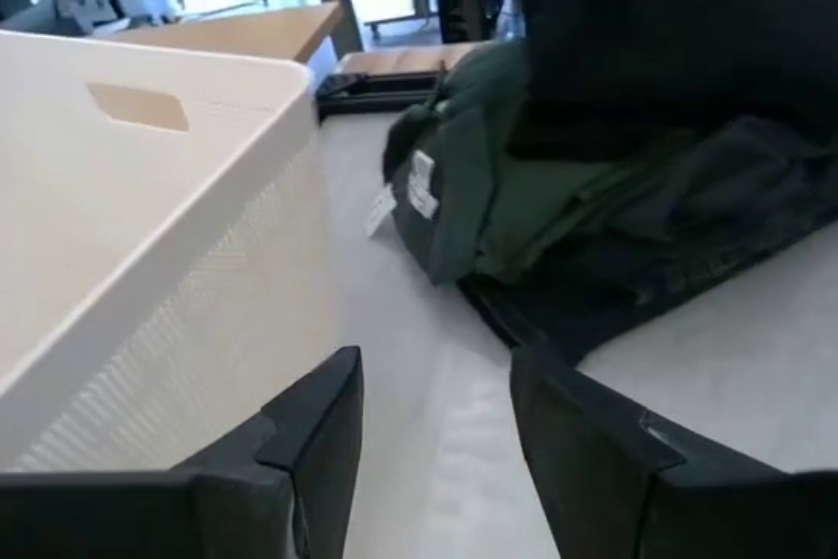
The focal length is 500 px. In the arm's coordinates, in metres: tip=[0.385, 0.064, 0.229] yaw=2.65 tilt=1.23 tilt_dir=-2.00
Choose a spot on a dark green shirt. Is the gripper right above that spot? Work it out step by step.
Dark green shirt: at (588, 185)
Where the gripper would land: below the picture
Error right in the picture ≈ 0.100 m
Error up in the picture ≈ 0.212 m
Picture right, in the arm's axes = (cos(yaw), sin(yaw)) = (cos(2.65), sin(2.65)) = (-0.882, 0.472)
Picture up, in the arm's axes = (-sin(yaw), cos(yaw)) = (-0.472, -0.882)
Move = error right × picture right + error up × picture up = 0.100 × (-0.882, 0.472) + 0.212 × (-0.472, -0.882) = (-0.188, -0.140) m
New position = tip + move = (0.385, 0.064) + (-0.188, -0.140) = (0.197, -0.076) m
Distance to move = √((-0.188)² + (-0.140)²) = 0.234 m
Lined up (within 0.02 m)? 0.234 ≥ 0.02, so no
